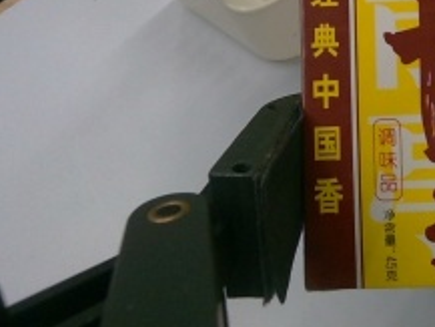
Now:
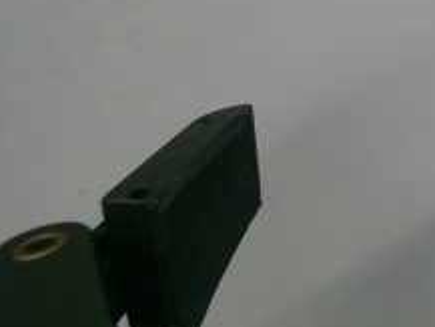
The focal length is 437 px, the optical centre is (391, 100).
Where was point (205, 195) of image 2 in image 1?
on the gripper
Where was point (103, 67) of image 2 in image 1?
out of view
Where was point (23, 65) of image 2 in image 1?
out of view
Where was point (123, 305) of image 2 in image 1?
on the gripper
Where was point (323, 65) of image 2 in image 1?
out of view
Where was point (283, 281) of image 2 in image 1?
out of view
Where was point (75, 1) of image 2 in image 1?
out of view
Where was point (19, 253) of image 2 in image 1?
on the gripper
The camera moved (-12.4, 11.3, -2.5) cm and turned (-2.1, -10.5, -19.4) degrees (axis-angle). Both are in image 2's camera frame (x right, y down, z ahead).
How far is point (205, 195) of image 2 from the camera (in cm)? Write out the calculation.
Match in image 1: it moves with the camera, so can't triangulate
Estimated depth: about 7.5 cm
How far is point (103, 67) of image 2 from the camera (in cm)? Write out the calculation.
Match in image 1: out of view, so can't triangulate
Estimated depth: about 22.3 cm
